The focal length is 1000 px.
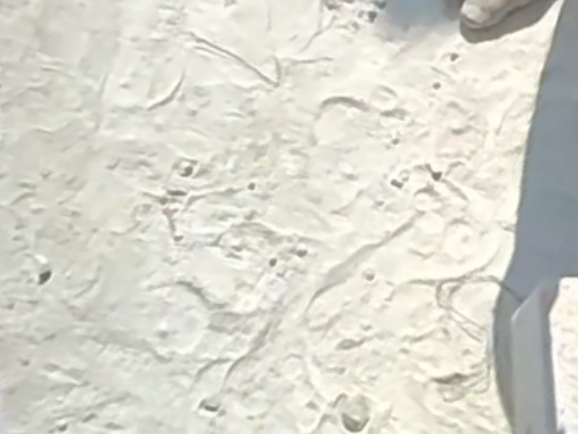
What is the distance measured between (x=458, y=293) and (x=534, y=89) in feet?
0.616

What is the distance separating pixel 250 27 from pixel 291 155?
123 millimetres

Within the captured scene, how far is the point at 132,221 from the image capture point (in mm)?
825

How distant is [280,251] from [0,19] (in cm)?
32.5

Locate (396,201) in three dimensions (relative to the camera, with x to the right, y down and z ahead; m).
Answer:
(0.088, -0.013, 0.813)

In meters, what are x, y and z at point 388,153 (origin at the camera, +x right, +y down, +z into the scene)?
(0.083, -0.053, 0.824)

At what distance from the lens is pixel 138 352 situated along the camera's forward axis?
799mm

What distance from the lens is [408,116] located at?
834 millimetres

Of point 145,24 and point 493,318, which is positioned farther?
point 145,24

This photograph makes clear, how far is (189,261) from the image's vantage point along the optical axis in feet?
2.661

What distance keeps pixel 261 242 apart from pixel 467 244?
0.544ft

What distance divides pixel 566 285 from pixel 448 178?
1.167 feet

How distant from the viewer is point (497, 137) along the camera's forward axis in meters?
0.821

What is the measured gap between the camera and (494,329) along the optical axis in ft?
2.550

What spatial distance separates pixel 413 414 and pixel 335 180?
0.640 feet

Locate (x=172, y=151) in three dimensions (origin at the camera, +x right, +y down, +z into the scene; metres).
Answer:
(-0.095, -0.054, 0.838)

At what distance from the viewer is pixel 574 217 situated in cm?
78.8

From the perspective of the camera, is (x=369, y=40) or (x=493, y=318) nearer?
(x=493, y=318)

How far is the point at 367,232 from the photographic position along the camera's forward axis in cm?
80.8

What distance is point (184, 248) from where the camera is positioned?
0.815 metres
